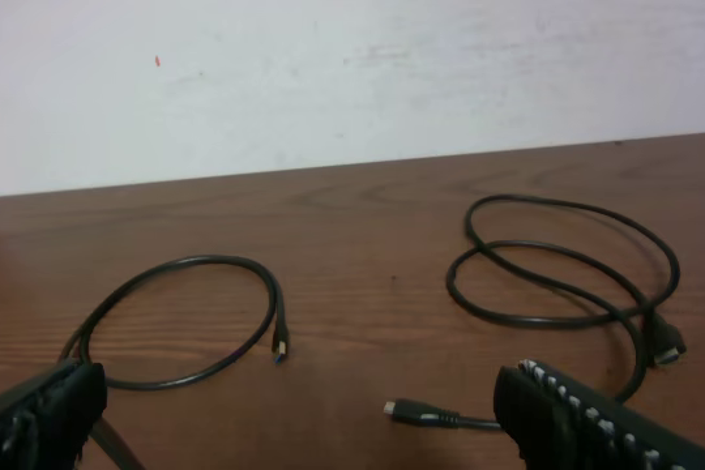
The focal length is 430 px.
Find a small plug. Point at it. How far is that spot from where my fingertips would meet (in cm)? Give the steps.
Where the fingertips would meet: at (300, 385), depth ≈ 9.5 cm
Small plug: at (410, 411), depth ≈ 27.0 cm
Forward = object depth − fingertip depth = 27.0 − 9.5 = 17.5 cm
Right of the fingertips ≈ 6.9 cm
Down from the fingertips ≈ 7.9 cm
Straight-line distance = √(forward² + right² + down²) = √(17.5² + 6.9² + 7.9²) = 20.4 cm
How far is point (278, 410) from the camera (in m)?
0.29
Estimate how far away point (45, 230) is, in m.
0.55
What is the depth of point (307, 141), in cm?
61.0
